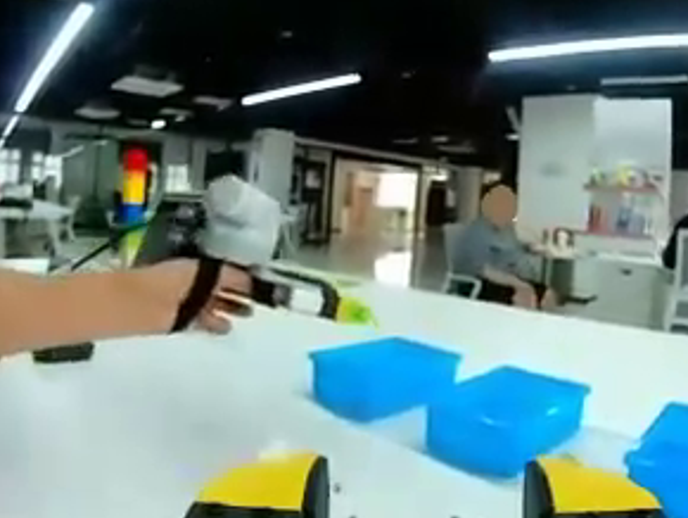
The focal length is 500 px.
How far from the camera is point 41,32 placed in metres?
4.08

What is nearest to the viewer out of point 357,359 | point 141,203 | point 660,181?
point 357,359

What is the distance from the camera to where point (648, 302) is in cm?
275.6

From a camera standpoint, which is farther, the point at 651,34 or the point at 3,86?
the point at 3,86

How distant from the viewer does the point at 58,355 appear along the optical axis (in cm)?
63.5

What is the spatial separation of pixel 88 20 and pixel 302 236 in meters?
3.04

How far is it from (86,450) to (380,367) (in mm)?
421

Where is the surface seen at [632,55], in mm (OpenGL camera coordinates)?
(2579, 1849, -3735)

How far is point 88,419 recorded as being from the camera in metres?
0.49

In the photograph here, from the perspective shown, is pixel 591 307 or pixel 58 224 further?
pixel 58 224

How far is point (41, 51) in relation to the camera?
4.47 meters

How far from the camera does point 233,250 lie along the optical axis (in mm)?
460

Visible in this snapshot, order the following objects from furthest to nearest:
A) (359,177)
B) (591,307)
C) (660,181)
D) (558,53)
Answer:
(359,177) → (558,53) → (660,181) → (591,307)

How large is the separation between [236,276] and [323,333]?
0.51 metres

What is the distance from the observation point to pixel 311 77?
4.90 m

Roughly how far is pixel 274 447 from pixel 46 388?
12.61 inches

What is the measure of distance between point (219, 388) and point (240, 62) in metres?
4.95

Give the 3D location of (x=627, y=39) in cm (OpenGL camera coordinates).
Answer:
(217.1, 171.8, -317.9)

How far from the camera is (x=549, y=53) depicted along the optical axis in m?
3.75

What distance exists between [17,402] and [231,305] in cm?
31.0

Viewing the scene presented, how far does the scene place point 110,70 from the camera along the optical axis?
16.883ft

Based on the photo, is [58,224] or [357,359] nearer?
[357,359]

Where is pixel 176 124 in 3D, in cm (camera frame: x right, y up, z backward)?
(-193.4, 147.3, -533.4)
